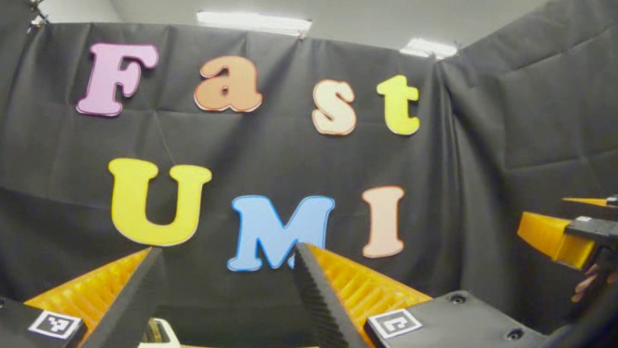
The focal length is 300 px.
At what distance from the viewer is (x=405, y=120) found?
1.225 meters

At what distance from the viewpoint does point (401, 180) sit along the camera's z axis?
118.2 centimetres

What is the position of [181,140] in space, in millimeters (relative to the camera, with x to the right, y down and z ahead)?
(-446, -126, 970)

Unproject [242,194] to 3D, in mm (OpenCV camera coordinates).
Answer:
(-223, 83, 1010)

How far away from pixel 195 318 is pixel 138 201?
0.548 meters

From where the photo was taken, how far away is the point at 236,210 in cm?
100.6

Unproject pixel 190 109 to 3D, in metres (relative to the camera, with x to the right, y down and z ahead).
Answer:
(-0.426, -0.259, 0.990)

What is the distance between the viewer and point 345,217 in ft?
3.619

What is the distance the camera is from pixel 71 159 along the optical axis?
0.825 meters

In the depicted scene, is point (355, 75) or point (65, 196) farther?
point (355, 75)

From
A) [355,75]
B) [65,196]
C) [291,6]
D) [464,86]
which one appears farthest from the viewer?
[291,6]

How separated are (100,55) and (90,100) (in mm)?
233

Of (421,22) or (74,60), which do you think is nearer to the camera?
(74,60)

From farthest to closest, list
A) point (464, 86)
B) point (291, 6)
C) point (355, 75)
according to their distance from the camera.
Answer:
point (291, 6)
point (355, 75)
point (464, 86)

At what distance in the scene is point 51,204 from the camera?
77.8cm

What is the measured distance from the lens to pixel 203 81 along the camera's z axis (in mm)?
1006

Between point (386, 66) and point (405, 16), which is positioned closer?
point (386, 66)

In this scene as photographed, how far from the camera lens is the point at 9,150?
711mm

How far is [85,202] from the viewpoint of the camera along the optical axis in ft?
2.736

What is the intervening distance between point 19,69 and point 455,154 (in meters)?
1.887

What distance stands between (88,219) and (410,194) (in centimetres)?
122.0

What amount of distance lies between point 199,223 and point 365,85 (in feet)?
2.947

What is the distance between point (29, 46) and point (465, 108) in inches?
74.32
